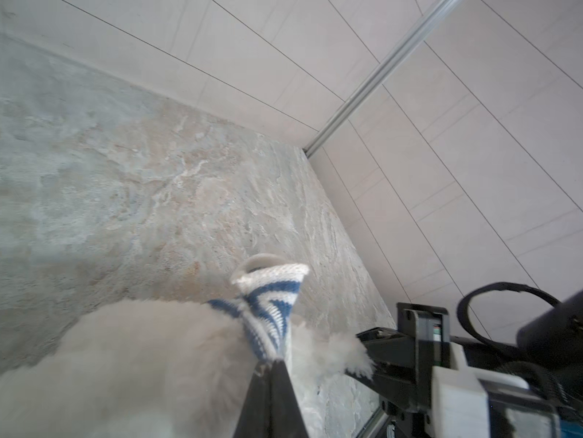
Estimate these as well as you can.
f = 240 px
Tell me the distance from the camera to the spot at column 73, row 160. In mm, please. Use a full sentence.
The depth of the spot at column 73, row 160 is 321 mm.
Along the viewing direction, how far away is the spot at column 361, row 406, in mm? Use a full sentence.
In camera coordinates, the spot at column 361, row 406 has a depth of 449 mm.
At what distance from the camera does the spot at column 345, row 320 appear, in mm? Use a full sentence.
The depth of the spot at column 345, row 320 is 554 mm.
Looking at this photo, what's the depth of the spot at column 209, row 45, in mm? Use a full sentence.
The spot at column 209, row 45 sits 532 mm from the camera.
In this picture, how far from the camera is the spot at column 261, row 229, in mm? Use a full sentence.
In this image, the depth of the spot at column 261, row 229 is roughly 519 mm.
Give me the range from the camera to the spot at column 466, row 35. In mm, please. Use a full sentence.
Seen from the camera, the spot at column 466, row 35 lies at a depth of 694 mm.
